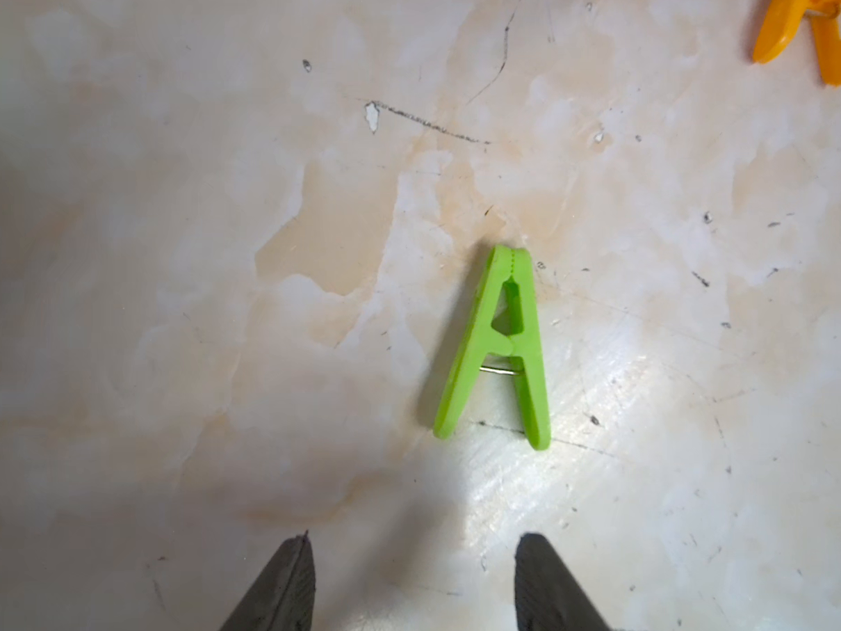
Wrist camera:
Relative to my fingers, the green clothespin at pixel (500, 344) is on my right.
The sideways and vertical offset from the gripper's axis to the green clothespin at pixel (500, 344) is 24mm to the right and 27mm up.
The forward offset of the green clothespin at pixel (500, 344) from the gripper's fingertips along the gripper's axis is 39mm.
